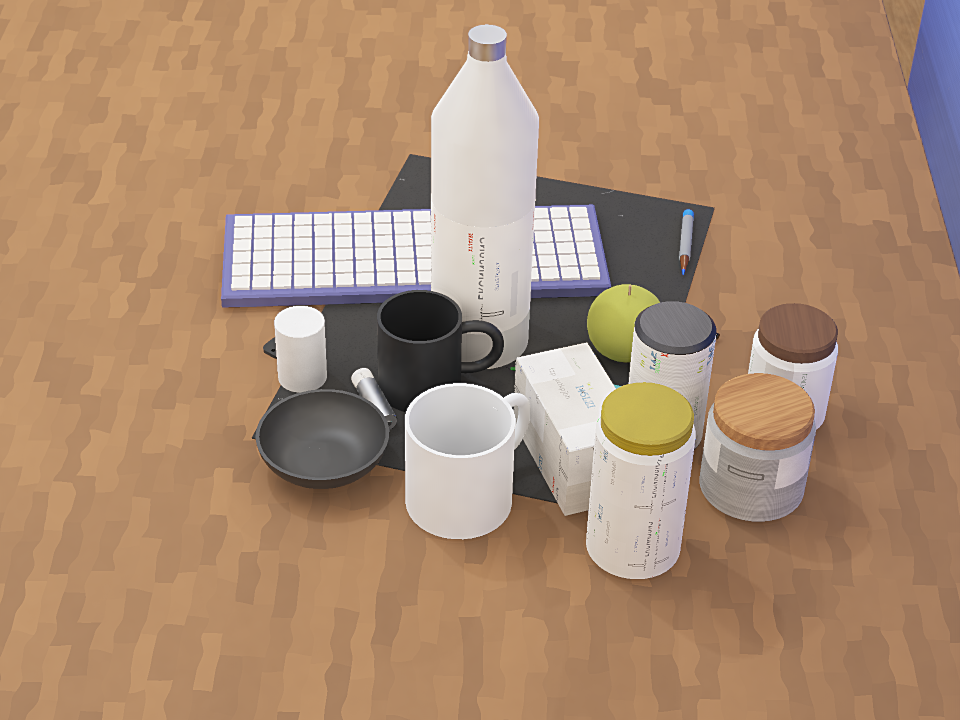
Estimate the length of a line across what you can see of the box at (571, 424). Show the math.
True span ≈ 13.8 cm
Endpoints: (557, 349), (587, 509)
Apparent span = √((587 − 557)² + (509 − 349)²) = 163 px
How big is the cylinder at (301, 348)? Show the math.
True span ≈ 7.4 cm
Endpoints: (298, 306), (304, 391)
Apparent span = √((304 − 298)² + (391 − 306)²) = 85 px
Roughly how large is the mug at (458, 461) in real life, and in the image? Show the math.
True span ≈ 12.3 cm
Endpoints: (444, 537), (473, 385)
Apparent span = √((473 − 444)² + (537 − 385)²) = 155 px
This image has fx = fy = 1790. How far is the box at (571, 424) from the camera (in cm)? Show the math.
Distance = focal length × true span / apparent span = 1790 × 13.8 / 163 = 151.5 cm
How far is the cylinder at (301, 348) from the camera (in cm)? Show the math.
Distance = focal length × true span / apparent span = 1790 × 7.4 / 85 = 155.8 cm
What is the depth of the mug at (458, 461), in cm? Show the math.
Distance = focal length × true span / apparent span = 1790 × 12.3 / 155 = 142.0 cm
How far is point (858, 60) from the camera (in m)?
2.00
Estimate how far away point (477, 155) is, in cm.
143.2
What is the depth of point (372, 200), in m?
1.77
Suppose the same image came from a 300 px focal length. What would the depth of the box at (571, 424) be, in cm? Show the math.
Distance = focal length × true span / apparent span = 300 × 13.8 / 163 = 25.4 cm
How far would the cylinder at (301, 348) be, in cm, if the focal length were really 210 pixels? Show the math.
Distance = focal length × true span / apparent span = 210 × 7.4 / 85 = 18.3 cm
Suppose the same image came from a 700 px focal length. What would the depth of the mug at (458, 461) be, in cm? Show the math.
Distance = focal length × true span / apparent span = 700 × 12.3 / 155 = 55.5 cm
